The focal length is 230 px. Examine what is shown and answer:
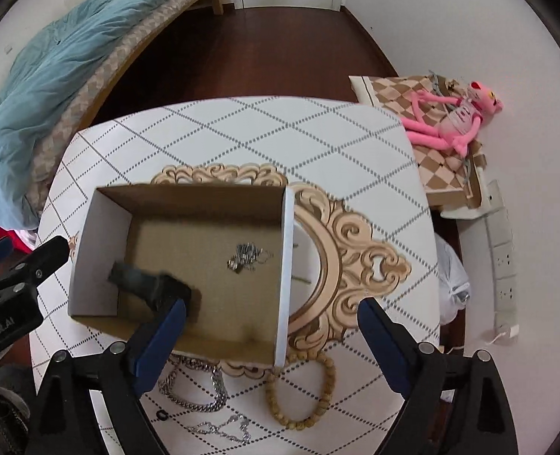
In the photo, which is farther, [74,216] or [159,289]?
[74,216]

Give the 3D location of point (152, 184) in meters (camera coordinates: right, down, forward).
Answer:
(-0.100, -0.035, 0.160)

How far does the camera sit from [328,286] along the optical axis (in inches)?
8.11

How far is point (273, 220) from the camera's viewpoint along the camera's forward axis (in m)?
0.215

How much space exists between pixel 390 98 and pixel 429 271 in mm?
618

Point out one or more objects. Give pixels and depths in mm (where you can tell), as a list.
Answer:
- black watch (148, 281): 175 mm
- thin silver chain (224, 429)
- wooden bead bracelet (302, 389)
- small silver chain (246, 258)
- pink plush toy (455, 113)
- open cardboard box (287, 251): 142 mm

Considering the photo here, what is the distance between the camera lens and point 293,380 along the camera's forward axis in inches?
6.98

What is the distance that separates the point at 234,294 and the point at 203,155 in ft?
0.528

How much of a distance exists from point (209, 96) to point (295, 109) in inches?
32.96

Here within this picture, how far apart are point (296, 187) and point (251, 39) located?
1460 millimetres

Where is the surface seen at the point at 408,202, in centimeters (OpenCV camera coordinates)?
(14.8, -3.0, 23.5)

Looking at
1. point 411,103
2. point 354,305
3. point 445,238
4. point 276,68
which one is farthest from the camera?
point 276,68

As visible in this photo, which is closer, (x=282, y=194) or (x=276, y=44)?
(x=282, y=194)

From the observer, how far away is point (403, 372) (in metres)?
0.061

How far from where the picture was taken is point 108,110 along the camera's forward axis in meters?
0.898

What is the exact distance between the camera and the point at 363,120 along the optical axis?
0.893 ft

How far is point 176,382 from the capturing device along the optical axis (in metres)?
0.172

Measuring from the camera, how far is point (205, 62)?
100.1 cm
